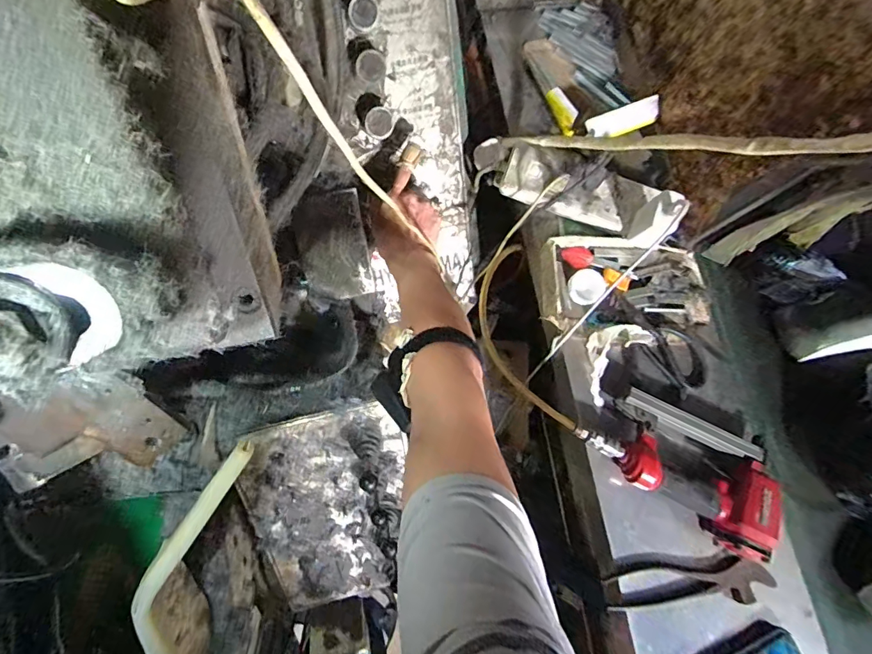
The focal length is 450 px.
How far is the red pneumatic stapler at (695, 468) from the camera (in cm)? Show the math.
Edges: (597, 413), (779, 537)
Physical size across the line of sight ~ 27.0 cm
Size in the image = sqrt((779 - 597)**2 + (537 - 413)**2) = 220 px
Distance from the camera = focal length * physical size / size in the image = 450 * 27.0 / 220 = 55.2 cm
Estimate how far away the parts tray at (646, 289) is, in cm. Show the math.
Edges: (536, 285), (702, 278)
Physical size across the line of sight ~ 22.0 cm
Size in the image = sqrt((702 - 536)**2 + (285 - 278)**2) = 166 px
Distance from the camera = focal length * physical size / size in the image = 450 * 22.0 / 166 = 59.6 cm
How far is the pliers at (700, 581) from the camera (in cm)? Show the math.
Edges: (601, 583), (774, 577)
Physical size across the line of sight ~ 20.4 cm
Size in the image = sqrt((774 - 601)**2 + (583 - 577)**2) = 173 px
Distance from the camera = focal length * physical size / size in the image = 450 * 20.4 / 173 = 53.1 cm
